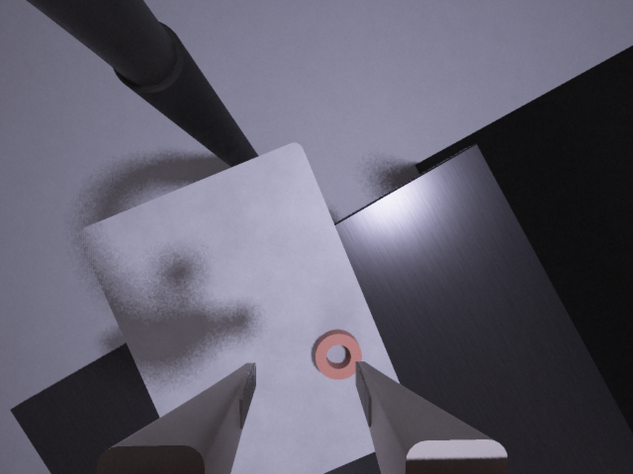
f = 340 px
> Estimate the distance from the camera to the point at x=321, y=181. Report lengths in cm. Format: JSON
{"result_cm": 123}
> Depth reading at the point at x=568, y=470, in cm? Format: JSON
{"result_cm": 47}
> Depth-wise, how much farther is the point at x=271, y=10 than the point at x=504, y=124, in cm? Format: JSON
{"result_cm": 51}
